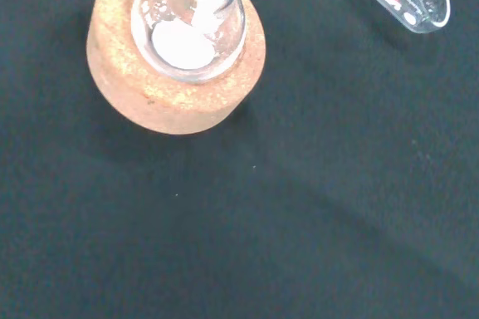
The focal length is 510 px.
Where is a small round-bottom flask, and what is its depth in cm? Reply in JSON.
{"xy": [187, 13], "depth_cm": 20.1}
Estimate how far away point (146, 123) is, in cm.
23.1
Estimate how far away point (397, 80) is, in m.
0.31
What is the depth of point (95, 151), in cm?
22.3
